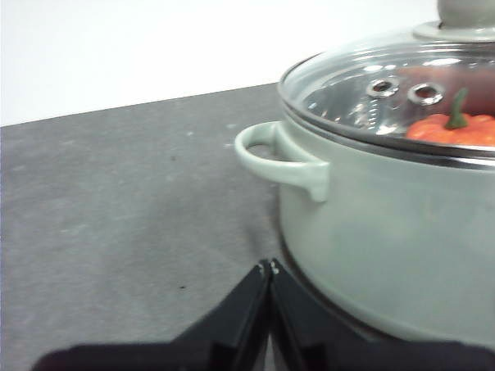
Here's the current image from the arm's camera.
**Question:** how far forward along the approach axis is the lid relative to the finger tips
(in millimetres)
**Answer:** 216 millimeters

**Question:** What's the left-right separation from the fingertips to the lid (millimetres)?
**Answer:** 100 millimeters to the right

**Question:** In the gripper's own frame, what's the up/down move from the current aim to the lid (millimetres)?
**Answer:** 46 millimeters up

